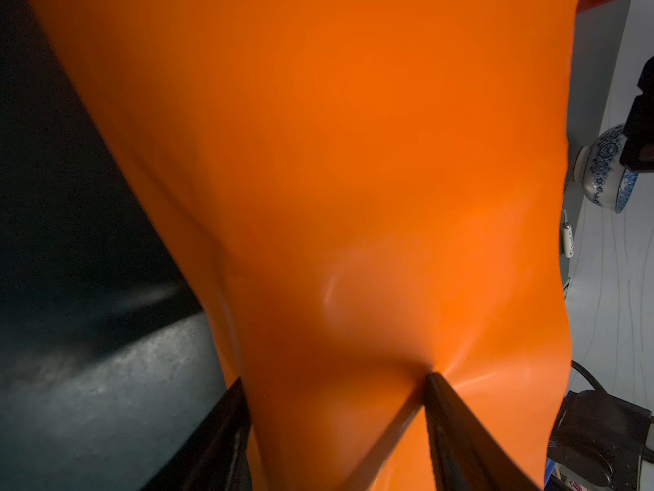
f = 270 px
[request] Distance of the blue-patterned bowl at x=603, y=170 from the lens? In centimetres, please. Roughly is fine. Answer in JSON.
[reply] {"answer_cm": 34}
[request] Depth-wise, the surface at x=170, y=257 or the surface at x=372, y=419: which comes first? Answer in JSON.
[reply] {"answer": "surface at x=372, y=419"}
[request] The blue-patterned bowl at x=603, y=170 to the surface at x=68, y=304, how far? In centimetres, please. Roughly is fine. Answer in JSON.
[reply] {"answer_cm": 52}
